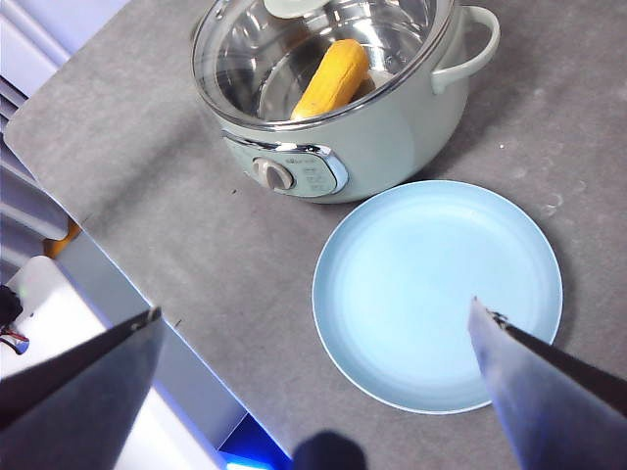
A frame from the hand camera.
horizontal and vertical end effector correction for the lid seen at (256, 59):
Left 6.8 cm; up 7.5 cm.
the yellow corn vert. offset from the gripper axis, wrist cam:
Up 6.6 cm.
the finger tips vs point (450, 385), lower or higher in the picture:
Higher.
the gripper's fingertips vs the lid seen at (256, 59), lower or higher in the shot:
Lower.
